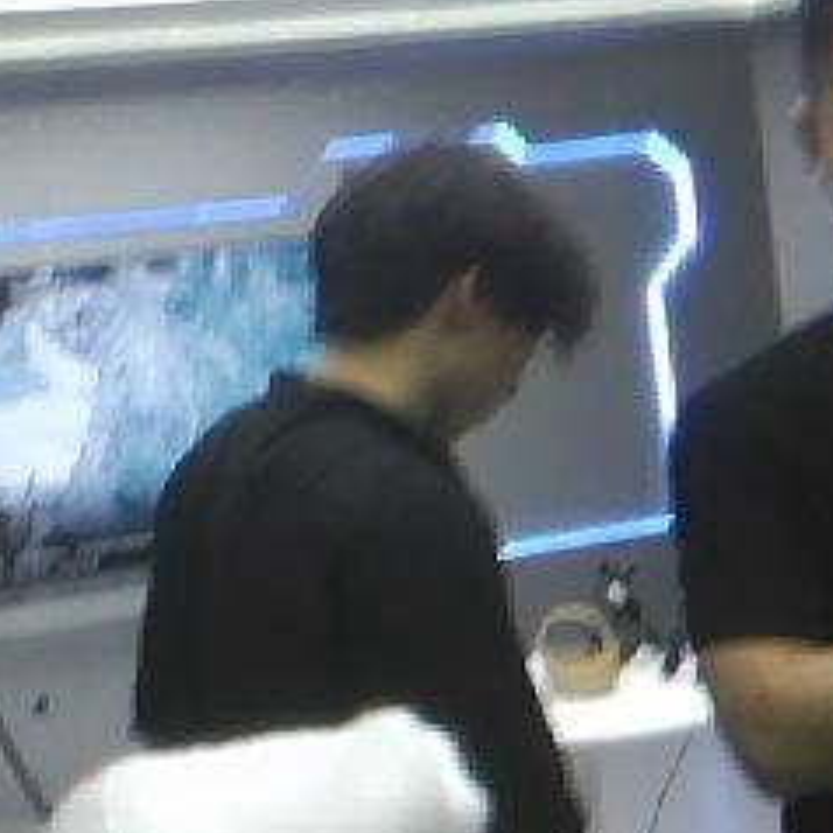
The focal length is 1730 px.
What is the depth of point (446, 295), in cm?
104.5
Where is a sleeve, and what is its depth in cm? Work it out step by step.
Location: (754, 572)
Edges: (736, 404), (758, 634)
Size in the image = √((758 − 736)² + (634 − 404)²) = 231 px
Actual size ≈ 13.1 cm
Distance = focal length × actual size ÷ size in the image = 1730 × 13.1 ÷ 231 = 98.1 cm
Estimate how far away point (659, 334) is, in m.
4.06
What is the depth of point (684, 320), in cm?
408.1
